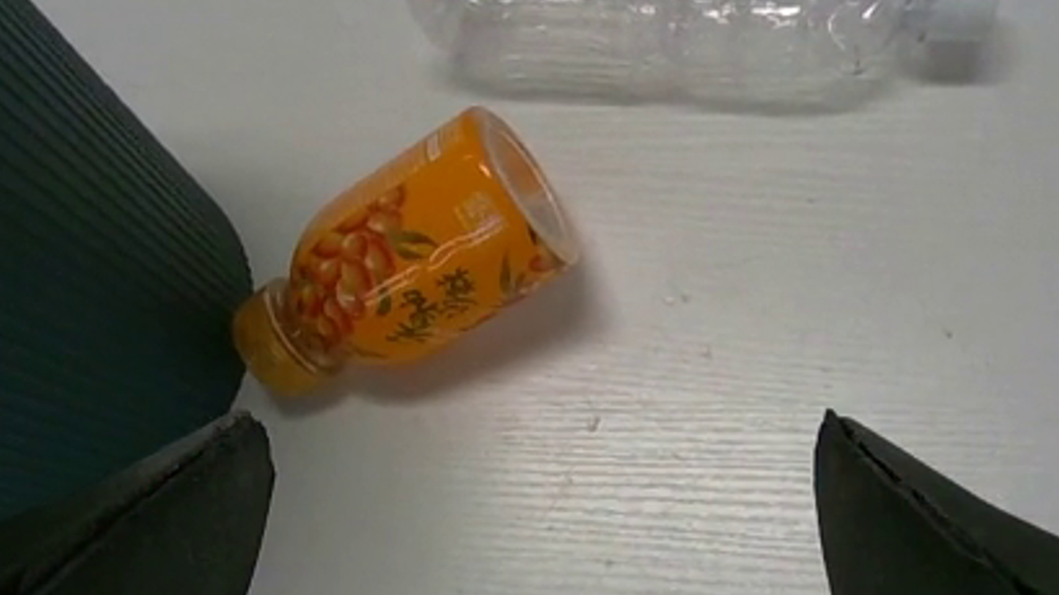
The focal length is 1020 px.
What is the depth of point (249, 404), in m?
0.385
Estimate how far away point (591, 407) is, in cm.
36.0
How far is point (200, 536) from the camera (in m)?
0.123
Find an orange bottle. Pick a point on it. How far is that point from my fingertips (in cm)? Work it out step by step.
Where the fingertips would meet: at (540, 441), depth ≈ 14.9 cm
Orange bottle: at (454, 234), depth ≈ 31.5 cm
Ahead = object depth - fingertip depth = 31.5 - 14.9 = 16.6 cm
Right of the fingertips ≈ -3.4 cm
Down from the fingertips ≈ -4.6 cm
Total distance = √(ahead² + right² + down²) = √(16.6² + (-3.4)² + (-4.6)²) = 17.6 cm
